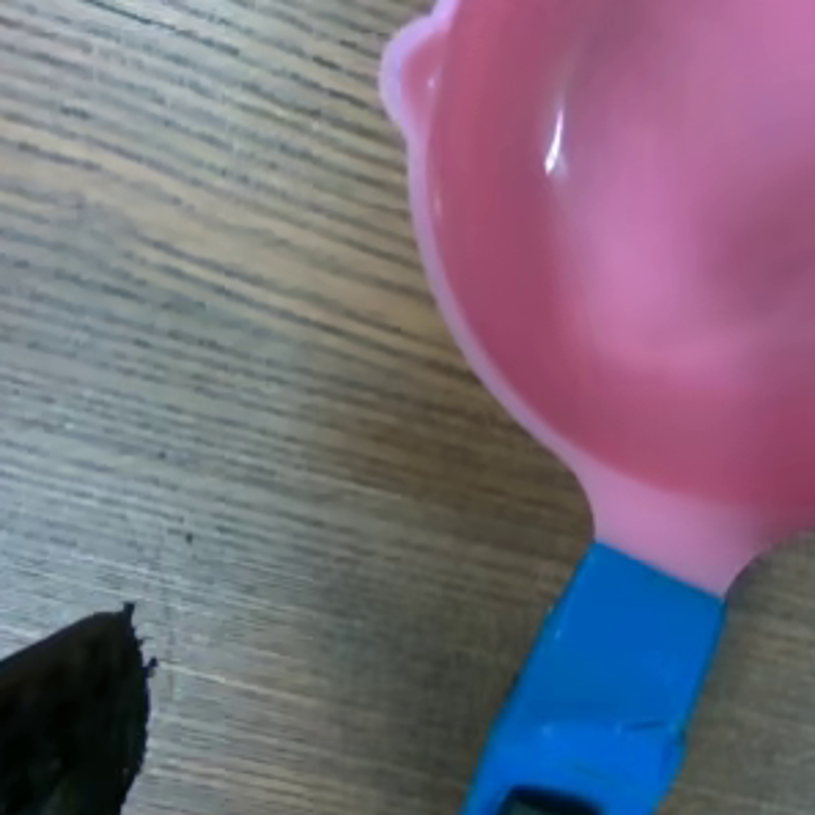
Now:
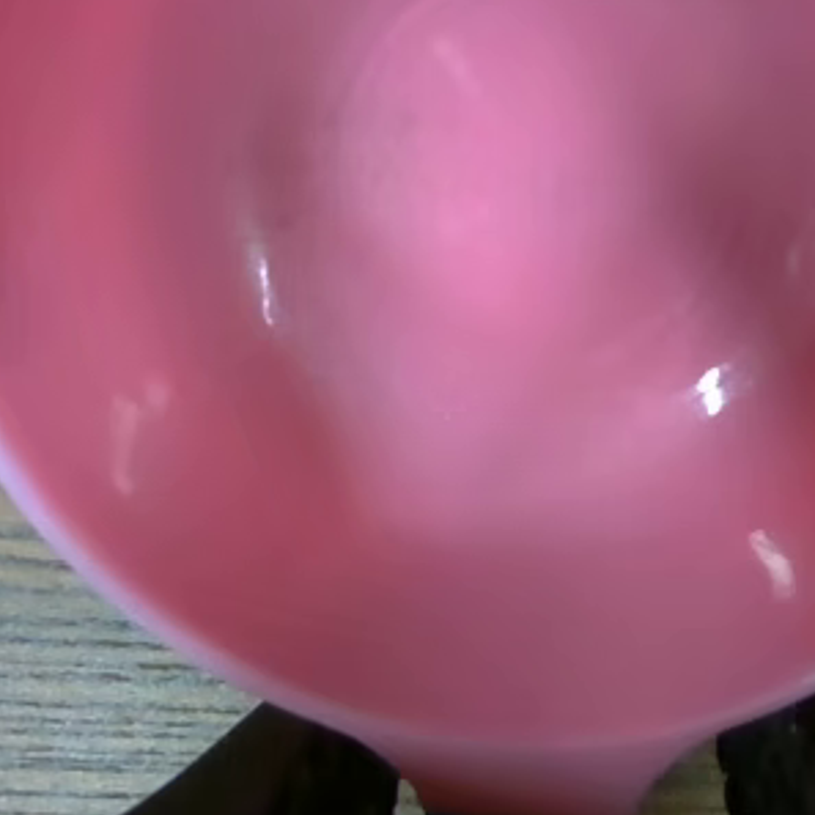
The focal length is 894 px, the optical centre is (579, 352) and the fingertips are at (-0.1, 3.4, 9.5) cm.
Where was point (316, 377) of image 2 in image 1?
[568, 219]
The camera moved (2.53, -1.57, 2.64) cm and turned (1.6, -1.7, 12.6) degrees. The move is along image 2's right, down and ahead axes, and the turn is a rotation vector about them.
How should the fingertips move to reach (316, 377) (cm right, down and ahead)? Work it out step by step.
Match in image 1: (568, 219)
Lens distortion: small
Without the rotation = (568, 219) rotated by (-1.6, 1.7, -12.6) degrees = (568, 247)
Shift in x = 568 - 316 = 252 px
Pixels from centre = 568 - 579 = -11 px
Depth = (focal length · move right - pixels from centre · move ahead) / shift = (894 · 2.53 - (-11) · 2.64) / 252 = (2261.82 - (-29.04)) / 252 = 2290.86 / 252 = 9.1 cm
Right of the camera = (x - centre x) · depth / focal length = (316 - 579) · 9.1 / 894 = -2.7 cm
Down from the camera = (y - centre y) · depth / focal length = (377 - 352) · 9.1 / 894 = 0.3 cm
From the fingertips = (right, down, depth) - fingertips = (-2.7, 0.3, 9.1) - (-0.1, 3.4, 9.5) = (-2.6, -3.1, -0.4) cm
Is that point where the fingertips would close? no
